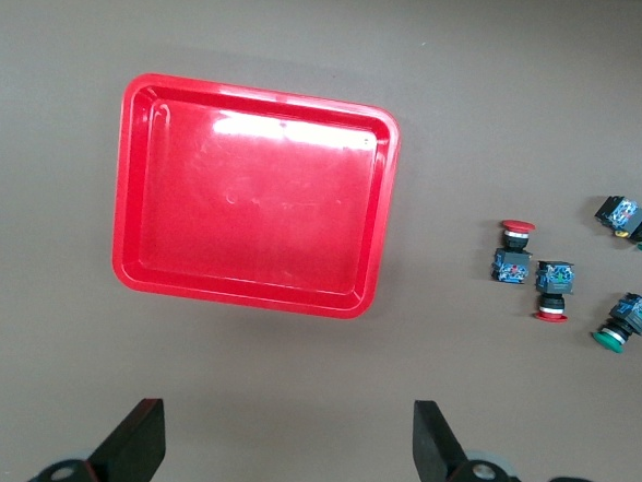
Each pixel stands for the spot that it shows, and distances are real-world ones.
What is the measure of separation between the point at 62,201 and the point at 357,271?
392 mm

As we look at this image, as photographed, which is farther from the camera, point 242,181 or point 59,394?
point 59,394

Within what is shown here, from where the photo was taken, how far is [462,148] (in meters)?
0.541

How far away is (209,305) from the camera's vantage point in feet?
1.849

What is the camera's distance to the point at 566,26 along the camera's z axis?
52.2 centimetres

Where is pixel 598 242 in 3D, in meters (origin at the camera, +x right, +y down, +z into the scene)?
(0.371, 0.002, 0.564)

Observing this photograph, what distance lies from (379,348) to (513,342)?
0.611 ft

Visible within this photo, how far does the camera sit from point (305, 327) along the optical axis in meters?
0.571

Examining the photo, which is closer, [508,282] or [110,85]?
[110,85]

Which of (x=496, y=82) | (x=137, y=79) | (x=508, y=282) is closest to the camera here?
(x=137, y=79)

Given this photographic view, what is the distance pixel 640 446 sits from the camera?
608 millimetres

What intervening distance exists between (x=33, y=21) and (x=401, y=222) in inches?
20.21

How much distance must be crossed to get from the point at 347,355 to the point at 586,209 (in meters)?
0.372

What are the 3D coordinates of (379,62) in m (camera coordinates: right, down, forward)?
(0.072, -0.219, 0.524)

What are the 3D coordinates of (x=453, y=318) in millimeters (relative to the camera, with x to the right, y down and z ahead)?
(180, 106, 574)

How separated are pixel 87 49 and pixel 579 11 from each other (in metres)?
0.601

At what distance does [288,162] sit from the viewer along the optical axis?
21.18 inches

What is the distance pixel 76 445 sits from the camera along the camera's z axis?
59.0 cm

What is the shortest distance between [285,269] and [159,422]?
0.414 m

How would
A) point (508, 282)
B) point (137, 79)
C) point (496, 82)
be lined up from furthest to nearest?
point (508, 282) → point (496, 82) → point (137, 79)

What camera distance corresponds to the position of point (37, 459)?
23.29 inches

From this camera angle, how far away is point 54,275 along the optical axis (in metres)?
0.554

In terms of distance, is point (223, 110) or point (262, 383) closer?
point (223, 110)
